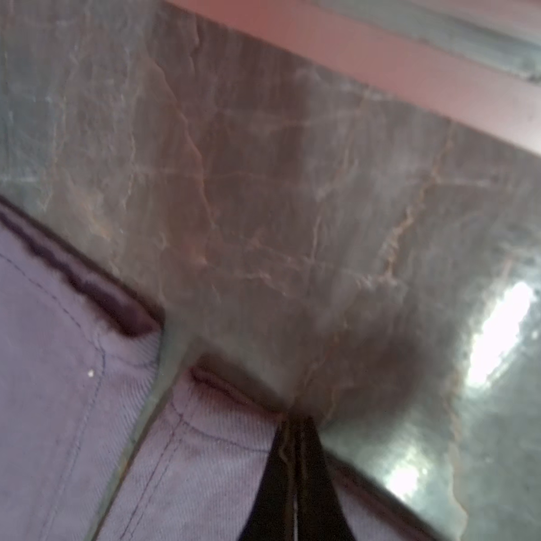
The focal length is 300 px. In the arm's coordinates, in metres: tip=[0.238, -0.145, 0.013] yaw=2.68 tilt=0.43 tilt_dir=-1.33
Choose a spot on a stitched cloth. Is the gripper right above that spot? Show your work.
Stitched cloth: pixel (9, 378)
Where the gripper would land: (296, 430)
Error right in the picture ~ -0.127 m
Error up in the picture ~ -0.001 m
Picture right, in the arm's axes = (cos(yaw), sin(yaw)) = (cos(2.68), sin(2.68)) = (-0.895, 0.445)
Picture up, in the arm's axes = (-sin(yaw), cos(yaw)) = (-0.445, -0.895)
Move = error right * picture right + error up * picture up = -0.127 * (-0.895, 0.445) + (-0.001) * (-0.445, -0.895) = (0.114, -0.056) m
Goal = tip + move = (0.238, -0.145) + (0.114, -0.056) = (0.352, -0.201) m
Length of the move = sqrt(0.114**2 + (-0.056)**2) = 0.127 m
Lined up (within 0.02 m)? 0.127 >= 0.02, so no
